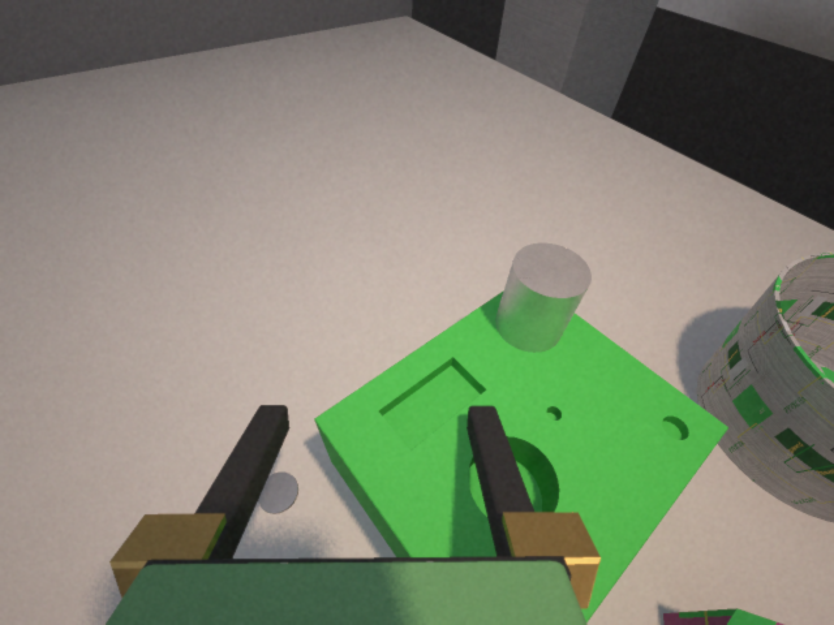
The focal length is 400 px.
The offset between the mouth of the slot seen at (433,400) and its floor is 9 millimeters.
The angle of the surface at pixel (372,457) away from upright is 90°.
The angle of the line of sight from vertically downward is 39°.
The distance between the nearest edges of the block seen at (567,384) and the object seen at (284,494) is 21 millimeters.
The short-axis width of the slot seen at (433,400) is 24 millimeters.
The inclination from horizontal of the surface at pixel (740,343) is 84°.
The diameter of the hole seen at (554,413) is 7 millimeters.
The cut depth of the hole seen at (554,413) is 7 millimeters.
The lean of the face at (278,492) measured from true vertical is 90°.
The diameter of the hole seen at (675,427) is 12 millimeters.
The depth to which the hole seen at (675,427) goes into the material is 6 millimeters.
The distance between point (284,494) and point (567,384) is 160 millimeters.
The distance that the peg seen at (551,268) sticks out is 44 millimeters.
